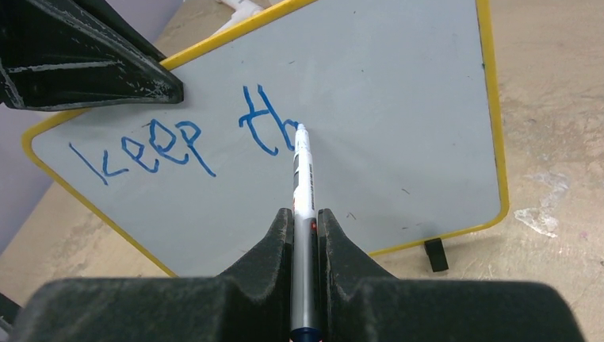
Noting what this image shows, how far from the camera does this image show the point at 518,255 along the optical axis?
0.261m

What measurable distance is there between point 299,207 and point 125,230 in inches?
7.91

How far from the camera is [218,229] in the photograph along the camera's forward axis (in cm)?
28.0

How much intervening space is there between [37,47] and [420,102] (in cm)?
20.7

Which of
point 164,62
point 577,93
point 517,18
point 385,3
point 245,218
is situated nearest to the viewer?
point 385,3

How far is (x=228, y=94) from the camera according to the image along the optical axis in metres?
0.207

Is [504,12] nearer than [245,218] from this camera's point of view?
No

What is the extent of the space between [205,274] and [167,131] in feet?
0.487

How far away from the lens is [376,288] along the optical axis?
0.040m

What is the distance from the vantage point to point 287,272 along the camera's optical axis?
0.302 feet

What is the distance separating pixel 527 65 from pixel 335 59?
0.879 ft

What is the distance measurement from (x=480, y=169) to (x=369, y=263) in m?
0.177

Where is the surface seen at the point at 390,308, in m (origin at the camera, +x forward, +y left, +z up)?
(0.038, -0.010, -0.015)

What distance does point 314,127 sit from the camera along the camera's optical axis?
218mm

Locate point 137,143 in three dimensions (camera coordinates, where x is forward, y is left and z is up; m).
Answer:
(0.233, 0.110, 0.019)

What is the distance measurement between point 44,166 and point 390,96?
0.794 ft

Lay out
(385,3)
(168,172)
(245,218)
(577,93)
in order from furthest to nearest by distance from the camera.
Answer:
(577,93) > (245,218) > (168,172) > (385,3)

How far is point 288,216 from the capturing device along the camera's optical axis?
13.5 centimetres

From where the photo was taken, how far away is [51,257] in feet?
1.727

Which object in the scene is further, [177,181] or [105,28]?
[177,181]

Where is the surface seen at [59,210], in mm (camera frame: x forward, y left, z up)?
(589, 414, -68)

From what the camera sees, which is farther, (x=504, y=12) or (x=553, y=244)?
(x=504, y=12)

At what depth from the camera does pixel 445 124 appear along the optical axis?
0.695 feet
